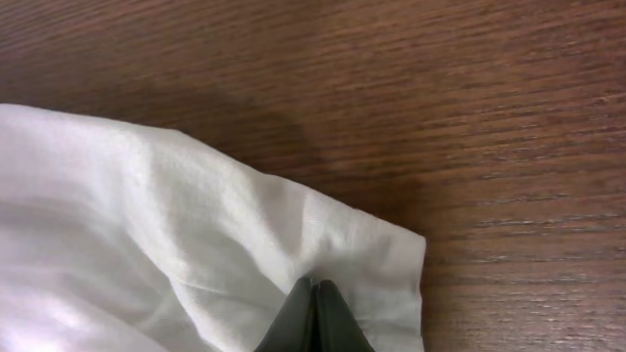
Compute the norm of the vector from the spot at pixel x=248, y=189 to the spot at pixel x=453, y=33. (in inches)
The distance is about 3.0 in.
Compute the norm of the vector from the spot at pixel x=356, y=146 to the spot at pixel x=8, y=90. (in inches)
The distance is about 6.2 in.
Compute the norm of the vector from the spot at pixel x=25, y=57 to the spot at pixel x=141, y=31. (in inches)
The distance is about 2.5 in.
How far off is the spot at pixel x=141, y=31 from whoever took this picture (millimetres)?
Estimated at 127 mm.
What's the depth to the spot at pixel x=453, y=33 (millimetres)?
Roughly 96 mm.
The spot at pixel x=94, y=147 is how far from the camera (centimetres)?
Looks like 11.3 cm.
